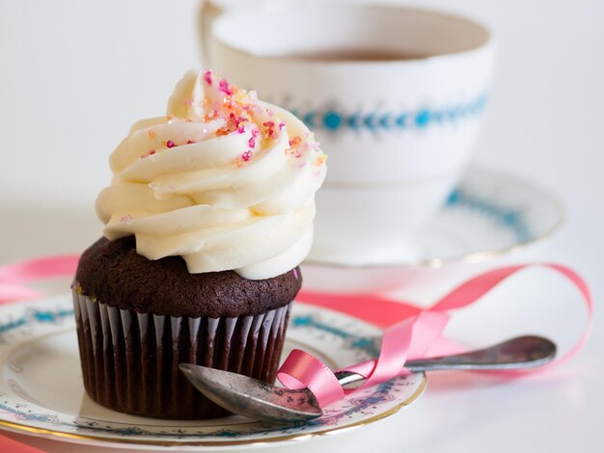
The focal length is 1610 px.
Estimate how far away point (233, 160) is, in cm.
44.6
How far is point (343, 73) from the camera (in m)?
0.567
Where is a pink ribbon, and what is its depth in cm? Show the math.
Location: (404, 333)
Opposite edges: (280, 370), (584, 283)
Span in pixels = √((584 - 280)² + (370 - 283)²) = 316 px
True span ≈ 9.7 cm
Distance from the camera = focal length · true span / span in pixels = 1610 · 9.7 / 316 = 49.4 cm
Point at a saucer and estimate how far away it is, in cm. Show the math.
Location: (476, 224)
Opposite edges: (312, 270), (555, 197)
Span in pixels = √((555 - 312)² + (270 - 197)²) = 254 px
True span ≈ 10.1 cm
Distance from the camera = focal length · true span / span in pixels = 1610 · 10.1 / 254 = 64.0 cm
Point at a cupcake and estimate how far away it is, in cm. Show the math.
Location: (197, 250)
Opposite edges: (136, 412), (255, 93)
Span in pixels = √((255 - 136)² + (412 - 93)²) = 340 px
True span ≈ 9.5 cm
Distance from the camera = focal length · true span / span in pixels = 1610 · 9.5 / 340 = 45.0 cm
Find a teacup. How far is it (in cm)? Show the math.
Location: (369, 111)
Opposite edges: (299, 9), (434, 209)
Span in pixels = √((434 - 299)² + (209 - 9)²) = 241 px
True span ≈ 8.9 cm
Distance from the camera = focal length · true span / span in pixels = 1610 · 8.9 / 241 = 59.5 cm
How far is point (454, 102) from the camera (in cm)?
58.8
